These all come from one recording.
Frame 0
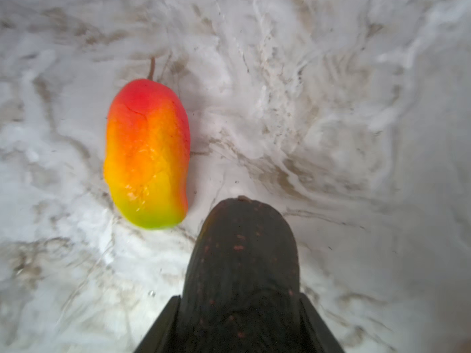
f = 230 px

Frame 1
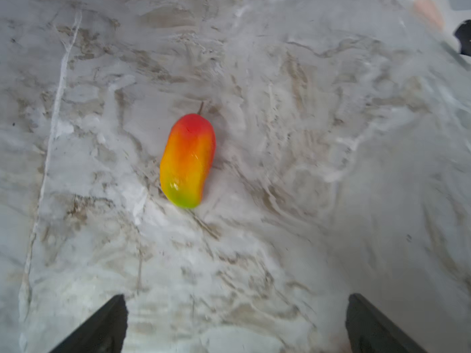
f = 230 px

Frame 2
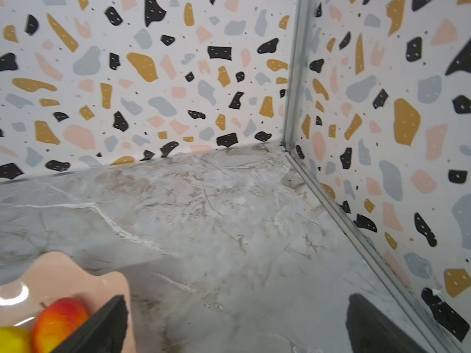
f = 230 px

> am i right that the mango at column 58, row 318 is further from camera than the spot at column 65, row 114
no
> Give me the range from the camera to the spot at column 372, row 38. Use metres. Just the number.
0.342
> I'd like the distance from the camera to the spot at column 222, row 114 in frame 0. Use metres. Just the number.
0.158
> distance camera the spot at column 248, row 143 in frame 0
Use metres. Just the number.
0.156
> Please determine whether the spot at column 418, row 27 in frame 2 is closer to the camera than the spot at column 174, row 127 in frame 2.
yes
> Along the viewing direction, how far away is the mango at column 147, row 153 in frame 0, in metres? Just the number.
0.115
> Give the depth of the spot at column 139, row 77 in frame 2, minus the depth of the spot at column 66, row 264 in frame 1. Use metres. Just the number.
0.263
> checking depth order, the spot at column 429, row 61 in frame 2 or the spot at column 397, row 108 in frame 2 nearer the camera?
spot at column 429, row 61 in frame 2
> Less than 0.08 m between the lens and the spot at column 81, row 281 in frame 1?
no
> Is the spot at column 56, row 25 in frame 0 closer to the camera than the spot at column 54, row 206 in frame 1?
yes
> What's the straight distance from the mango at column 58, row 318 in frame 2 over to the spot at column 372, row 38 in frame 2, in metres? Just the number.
0.513
